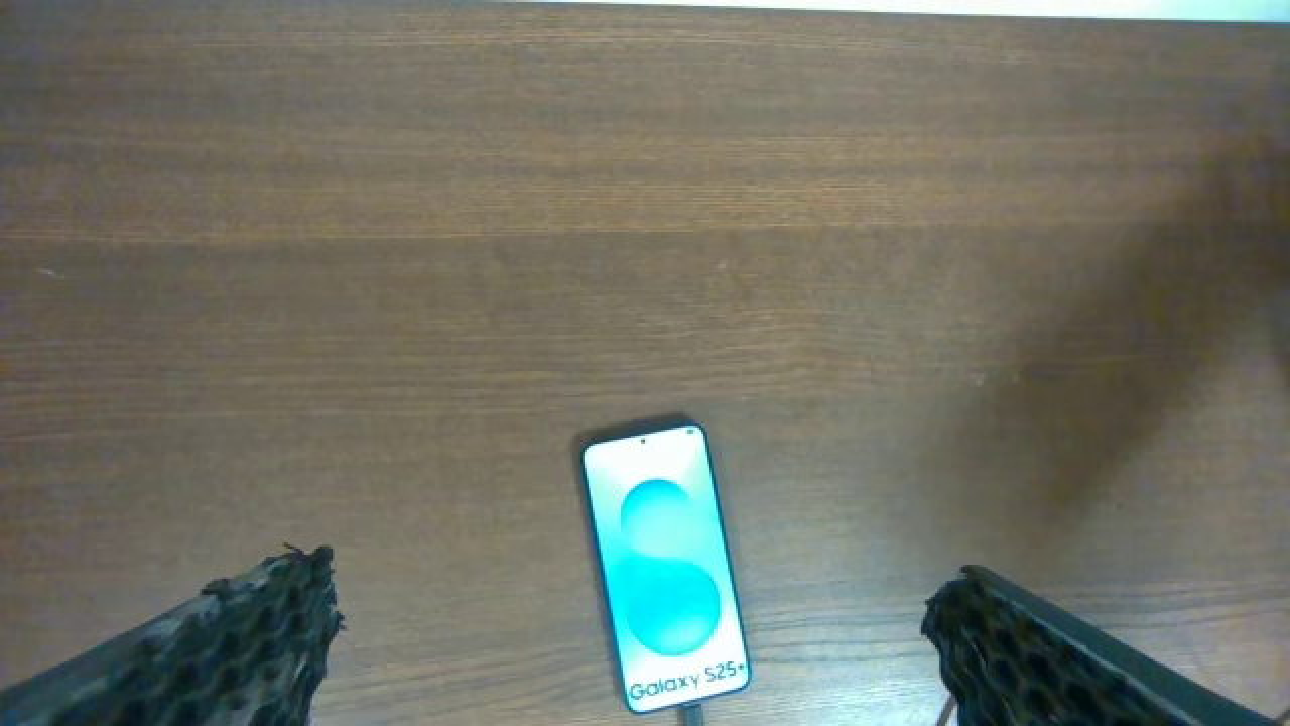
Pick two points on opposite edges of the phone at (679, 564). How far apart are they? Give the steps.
Real size ≈ 7.4 cm
Edges: (604, 579), (728, 555)
Size in pixels = √((728 − 604)² + (579 − 555)²) = 126 px
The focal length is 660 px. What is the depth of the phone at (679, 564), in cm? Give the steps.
Distance = focal length × real size ÷ size in pixels = 660 × 7.4 ÷ 126 = 38.8 cm
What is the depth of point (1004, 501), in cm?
42.3
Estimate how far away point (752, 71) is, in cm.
42.4
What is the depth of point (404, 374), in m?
0.379
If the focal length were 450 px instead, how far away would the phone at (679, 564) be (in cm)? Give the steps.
Distance = focal length × real size ÷ size in pixels = 450 × 7.4 ÷ 126 = 26.4 cm
